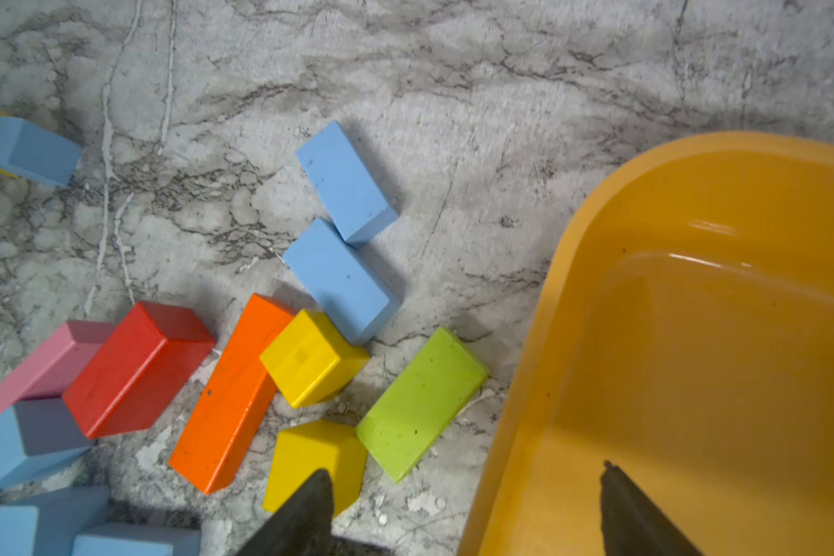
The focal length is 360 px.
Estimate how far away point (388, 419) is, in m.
0.16
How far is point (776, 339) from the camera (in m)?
0.15
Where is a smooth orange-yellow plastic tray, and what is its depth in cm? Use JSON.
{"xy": [743, 145], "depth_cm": 9.9}
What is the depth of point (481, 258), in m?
0.18
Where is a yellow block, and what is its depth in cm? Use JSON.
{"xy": [313, 455], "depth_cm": 14.9}
